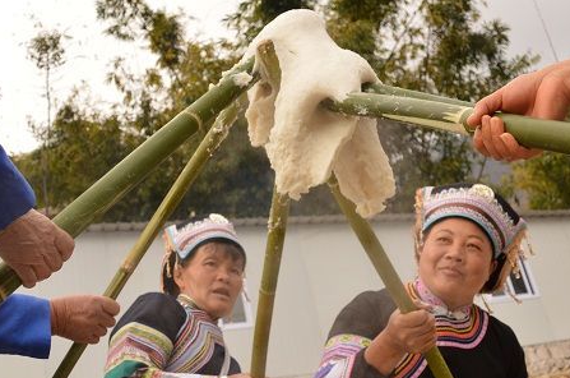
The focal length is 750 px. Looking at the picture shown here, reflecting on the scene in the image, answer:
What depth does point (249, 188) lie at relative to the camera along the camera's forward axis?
8085 millimetres

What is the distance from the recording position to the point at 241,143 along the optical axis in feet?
25.2

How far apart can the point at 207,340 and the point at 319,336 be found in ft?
18.3

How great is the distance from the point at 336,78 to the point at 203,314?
1.17m

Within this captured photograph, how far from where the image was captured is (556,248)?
1162 centimetres

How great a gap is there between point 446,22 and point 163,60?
5.04 meters

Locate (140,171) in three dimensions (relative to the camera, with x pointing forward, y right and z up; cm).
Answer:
(199, -38, 4)

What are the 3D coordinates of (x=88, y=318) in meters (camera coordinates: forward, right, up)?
(2.23, -0.57, -0.38)

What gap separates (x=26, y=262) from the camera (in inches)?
64.3

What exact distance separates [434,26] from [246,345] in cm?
739

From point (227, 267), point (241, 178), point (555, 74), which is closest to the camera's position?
point (555, 74)

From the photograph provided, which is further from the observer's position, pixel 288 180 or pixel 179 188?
pixel 179 188

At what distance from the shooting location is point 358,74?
212 cm

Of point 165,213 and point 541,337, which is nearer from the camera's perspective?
point 165,213

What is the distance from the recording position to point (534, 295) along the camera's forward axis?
10845 millimetres

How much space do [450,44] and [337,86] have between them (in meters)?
11.8

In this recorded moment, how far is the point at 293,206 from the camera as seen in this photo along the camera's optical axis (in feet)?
30.8

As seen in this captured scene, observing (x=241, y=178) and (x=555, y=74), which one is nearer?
(x=555, y=74)

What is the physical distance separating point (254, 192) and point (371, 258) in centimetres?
573

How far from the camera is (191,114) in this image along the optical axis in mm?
2153

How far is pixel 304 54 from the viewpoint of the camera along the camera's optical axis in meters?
2.21

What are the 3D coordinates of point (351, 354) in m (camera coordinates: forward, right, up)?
(2.52, 0.22, -0.56)

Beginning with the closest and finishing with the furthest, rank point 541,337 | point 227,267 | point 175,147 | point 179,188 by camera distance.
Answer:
1. point 175,147
2. point 179,188
3. point 227,267
4. point 541,337
